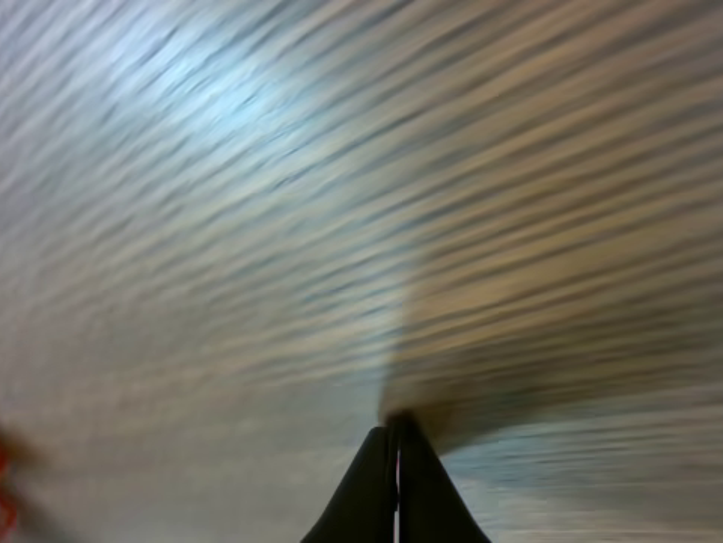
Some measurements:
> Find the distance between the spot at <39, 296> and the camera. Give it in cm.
11.0 centimetres
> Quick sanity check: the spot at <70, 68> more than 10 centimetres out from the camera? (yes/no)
no
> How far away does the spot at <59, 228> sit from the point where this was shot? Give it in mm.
96 millimetres
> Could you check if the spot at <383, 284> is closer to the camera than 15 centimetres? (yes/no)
yes
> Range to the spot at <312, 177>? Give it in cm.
7.1 centimetres
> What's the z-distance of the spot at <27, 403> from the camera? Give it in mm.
141 millimetres
